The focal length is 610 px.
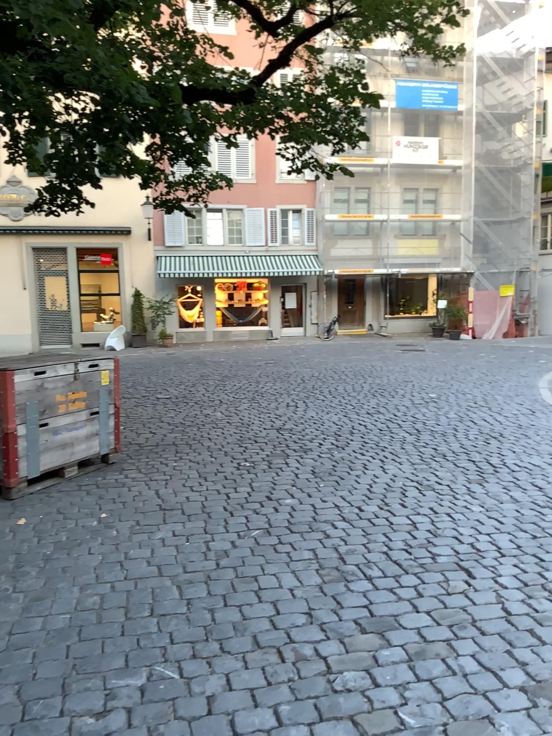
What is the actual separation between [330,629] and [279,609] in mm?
284

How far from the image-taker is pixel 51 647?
2521 millimetres

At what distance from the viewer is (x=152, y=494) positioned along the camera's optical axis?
4.48 meters

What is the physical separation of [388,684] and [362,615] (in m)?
0.50

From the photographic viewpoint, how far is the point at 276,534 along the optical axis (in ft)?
12.2

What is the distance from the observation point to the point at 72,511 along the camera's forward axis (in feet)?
13.5

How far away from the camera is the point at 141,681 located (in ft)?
7.50

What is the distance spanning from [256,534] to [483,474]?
216 centimetres

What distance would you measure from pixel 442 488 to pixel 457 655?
222 centimetres

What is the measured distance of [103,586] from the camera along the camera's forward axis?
9.97ft

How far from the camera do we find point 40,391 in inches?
183

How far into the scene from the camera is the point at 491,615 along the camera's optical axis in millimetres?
2750

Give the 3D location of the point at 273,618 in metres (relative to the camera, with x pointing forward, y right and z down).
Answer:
(2.73, -0.01, 1.16)

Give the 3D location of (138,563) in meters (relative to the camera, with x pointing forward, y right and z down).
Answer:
(3.30, -0.74, 1.10)

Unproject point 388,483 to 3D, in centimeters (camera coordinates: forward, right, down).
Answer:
(474, 88, 96)

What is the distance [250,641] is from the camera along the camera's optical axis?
255 cm
